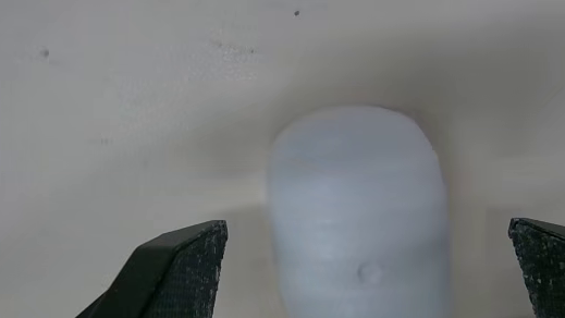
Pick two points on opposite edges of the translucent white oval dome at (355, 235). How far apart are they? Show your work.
True size ~ 3.9 cm
Endpoints: (274, 239), (447, 231)
Size in the image = sqrt((447 - 274)**2 + (239 - 231)**2) = 173 px
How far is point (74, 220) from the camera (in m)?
0.103
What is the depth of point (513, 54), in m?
0.103
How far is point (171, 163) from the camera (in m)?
0.103
